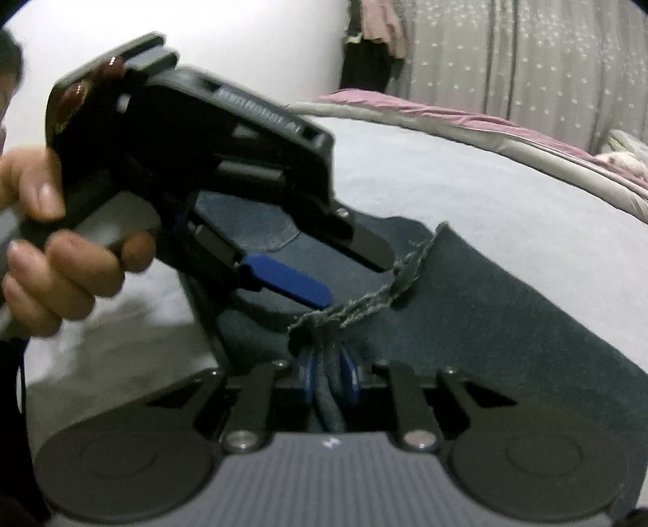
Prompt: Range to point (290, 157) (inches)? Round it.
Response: about 4 inches

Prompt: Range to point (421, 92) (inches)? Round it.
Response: about 80 inches

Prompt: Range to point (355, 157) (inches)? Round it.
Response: about 23 inches

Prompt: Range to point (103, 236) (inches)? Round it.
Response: about 4 inches

